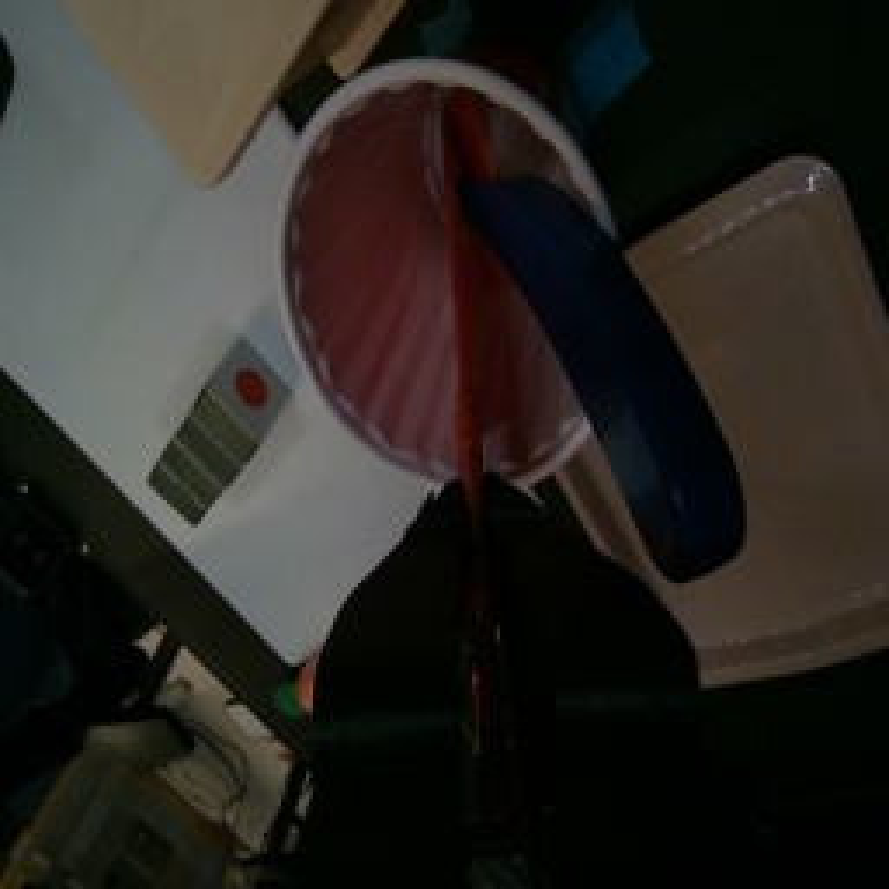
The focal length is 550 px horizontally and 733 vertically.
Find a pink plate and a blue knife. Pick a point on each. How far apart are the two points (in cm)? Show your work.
Pink plate: pixel (783, 352), depth ≈ 24.8 cm
Blue knife: pixel (626, 387), depth ≈ 11.6 cm
Gap across the image ≈ 11.9 cm
Depth gap = 24.8 - 11.6 = 13.2 cm
Distance = sqrt(gap across the image^2 + depth gap^2) = sqrt(11.9^2 + 13.2^2) = 17.8 cm
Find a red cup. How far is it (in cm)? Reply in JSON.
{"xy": [383, 296], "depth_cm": 21.2}
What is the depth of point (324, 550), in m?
0.399
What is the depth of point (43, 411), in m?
0.405
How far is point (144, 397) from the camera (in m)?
0.369
